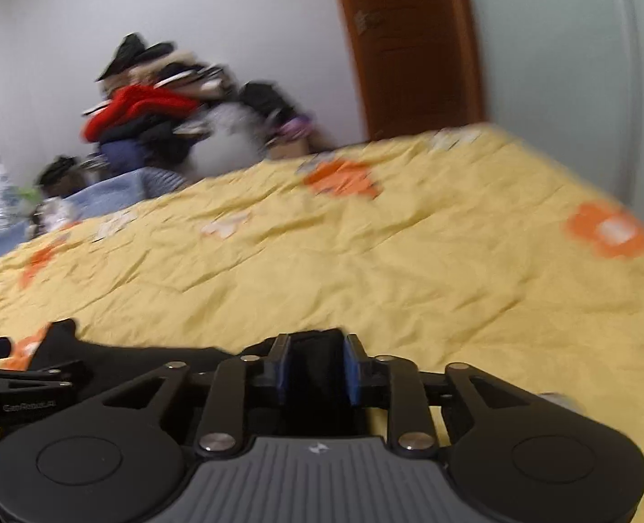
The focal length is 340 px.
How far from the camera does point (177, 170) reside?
5.397 ft

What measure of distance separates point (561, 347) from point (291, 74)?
229.8cm

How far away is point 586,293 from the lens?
173 mm

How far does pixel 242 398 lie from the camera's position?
7.2 cm

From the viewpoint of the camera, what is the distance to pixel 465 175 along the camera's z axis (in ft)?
1.13

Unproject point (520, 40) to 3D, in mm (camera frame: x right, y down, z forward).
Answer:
(563, -628, 676)

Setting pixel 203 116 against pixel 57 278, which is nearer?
pixel 57 278

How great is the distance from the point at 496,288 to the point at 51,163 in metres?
3.10

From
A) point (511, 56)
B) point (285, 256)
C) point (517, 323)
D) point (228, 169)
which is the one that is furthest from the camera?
point (228, 169)

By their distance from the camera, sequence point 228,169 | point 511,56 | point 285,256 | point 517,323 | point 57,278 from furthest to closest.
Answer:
point 228,169 → point 511,56 → point 57,278 → point 285,256 → point 517,323

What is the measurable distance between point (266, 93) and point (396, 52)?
36.37 inches

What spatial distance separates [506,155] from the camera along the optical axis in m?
0.38

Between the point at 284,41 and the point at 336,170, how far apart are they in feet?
6.56

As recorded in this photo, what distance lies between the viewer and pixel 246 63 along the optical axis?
1.95 metres

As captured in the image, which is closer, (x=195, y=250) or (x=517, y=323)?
(x=517, y=323)

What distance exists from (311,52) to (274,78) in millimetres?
306

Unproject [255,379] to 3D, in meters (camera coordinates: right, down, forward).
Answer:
(-0.019, 0.033, 0.090)

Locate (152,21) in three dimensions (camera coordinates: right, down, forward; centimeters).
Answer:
(-118.0, -169.6, 169.1)

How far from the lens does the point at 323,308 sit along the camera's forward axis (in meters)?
0.23

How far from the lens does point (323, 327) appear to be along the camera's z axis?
0.21m

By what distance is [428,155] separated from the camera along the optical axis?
417mm

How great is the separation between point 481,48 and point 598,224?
1.07 meters

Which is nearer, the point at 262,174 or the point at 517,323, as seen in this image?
the point at 517,323
